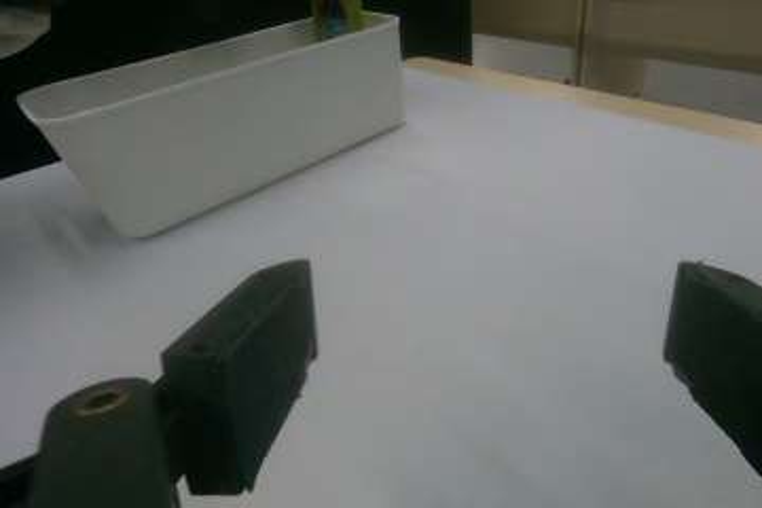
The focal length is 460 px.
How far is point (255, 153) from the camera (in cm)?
35.5
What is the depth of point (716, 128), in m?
0.424
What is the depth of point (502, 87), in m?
0.513
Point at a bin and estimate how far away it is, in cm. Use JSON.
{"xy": [233, 117], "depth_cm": 33.3}
